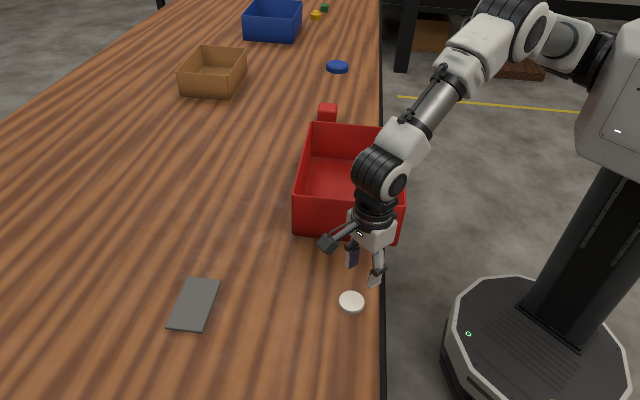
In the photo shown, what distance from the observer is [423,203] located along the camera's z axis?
231.4 cm

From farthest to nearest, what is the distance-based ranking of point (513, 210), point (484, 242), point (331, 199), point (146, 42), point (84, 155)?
1. point (513, 210)
2. point (484, 242)
3. point (146, 42)
4. point (84, 155)
5. point (331, 199)

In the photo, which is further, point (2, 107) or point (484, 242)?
point (2, 107)

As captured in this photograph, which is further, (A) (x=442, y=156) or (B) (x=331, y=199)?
(A) (x=442, y=156)

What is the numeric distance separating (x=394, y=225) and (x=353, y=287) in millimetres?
224

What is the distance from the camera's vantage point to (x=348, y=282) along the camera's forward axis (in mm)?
850

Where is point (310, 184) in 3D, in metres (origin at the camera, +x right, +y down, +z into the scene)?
(-0.025, -0.040, 1.084)

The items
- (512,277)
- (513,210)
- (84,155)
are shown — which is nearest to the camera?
(84,155)

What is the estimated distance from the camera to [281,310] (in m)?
0.791

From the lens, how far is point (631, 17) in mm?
5241

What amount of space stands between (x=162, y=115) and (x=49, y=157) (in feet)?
1.125

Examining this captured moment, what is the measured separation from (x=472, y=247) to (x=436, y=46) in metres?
2.666

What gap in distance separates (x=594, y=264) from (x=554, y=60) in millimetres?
660

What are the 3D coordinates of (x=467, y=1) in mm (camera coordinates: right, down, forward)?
(1314, -1768, 3728)

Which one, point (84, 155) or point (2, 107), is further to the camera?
point (2, 107)

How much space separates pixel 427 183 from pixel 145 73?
1.607 meters

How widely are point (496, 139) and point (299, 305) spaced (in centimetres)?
250.6

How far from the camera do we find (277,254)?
0.900 metres

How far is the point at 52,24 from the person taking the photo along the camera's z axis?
13.950 ft

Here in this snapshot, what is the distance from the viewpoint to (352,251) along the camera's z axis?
759 mm

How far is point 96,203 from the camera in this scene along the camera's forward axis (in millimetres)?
1000

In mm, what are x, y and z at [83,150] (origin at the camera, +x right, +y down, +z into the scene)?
(-660, -138, 1167)

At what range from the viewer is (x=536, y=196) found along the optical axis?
7.898 ft
